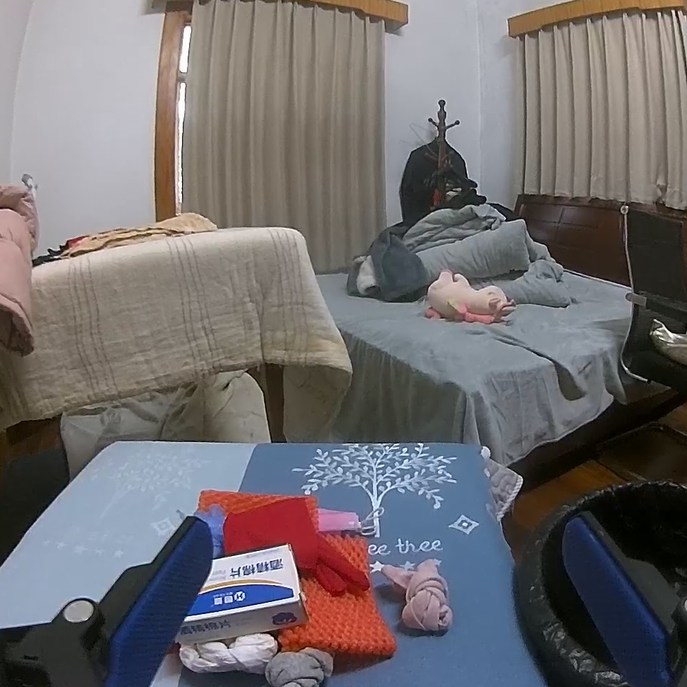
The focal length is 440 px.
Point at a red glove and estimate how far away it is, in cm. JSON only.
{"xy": [303, 539], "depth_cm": 35.0}
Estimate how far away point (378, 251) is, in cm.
190.9
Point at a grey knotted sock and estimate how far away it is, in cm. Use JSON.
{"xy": [299, 685], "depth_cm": 24.1}
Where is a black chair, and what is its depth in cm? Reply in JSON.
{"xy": [659, 253], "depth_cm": 129.2}
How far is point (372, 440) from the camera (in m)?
1.42
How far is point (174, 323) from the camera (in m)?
0.74
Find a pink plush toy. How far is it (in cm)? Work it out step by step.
Location: (466, 299)
Opposite edges: (427, 292), (514, 306)
Apparent span = sqrt((514 - 427)**2 + (306 - 292)**2) = 88 px
True span ~ 30.2 cm
Depth = focal length * true span / apparent span = 440 * 30.2 / 88 = 151.0 cm
